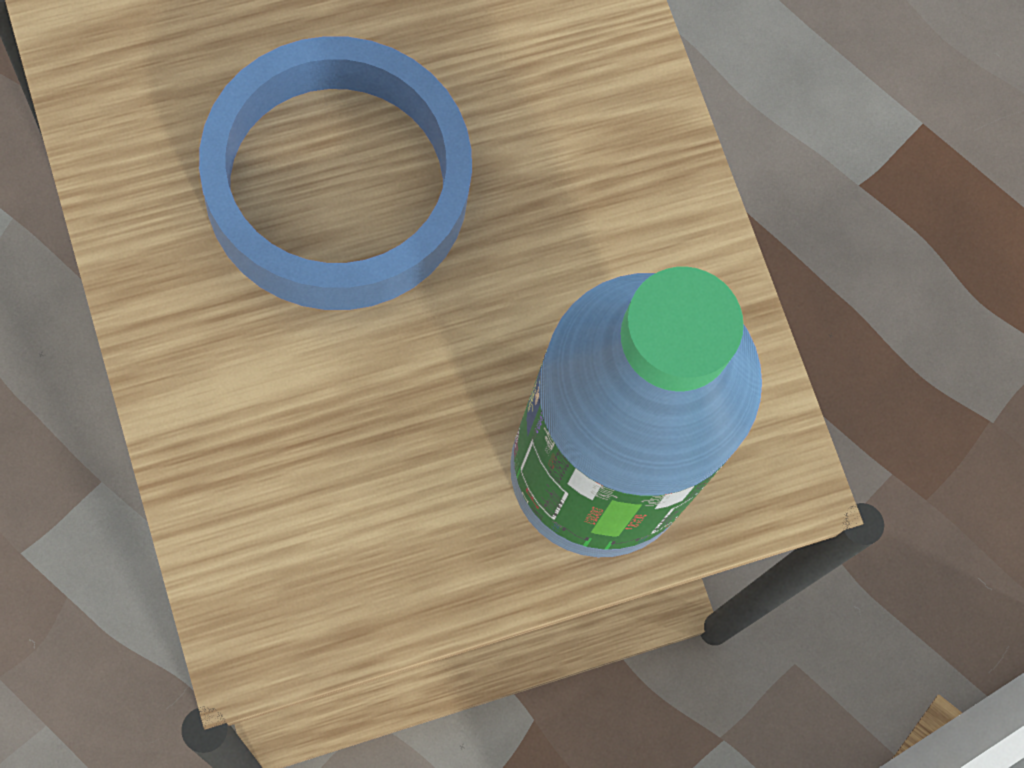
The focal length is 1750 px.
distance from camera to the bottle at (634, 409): 47.1 cm
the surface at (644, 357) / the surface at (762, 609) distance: 33.0 cm
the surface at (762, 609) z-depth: 75.1 cm
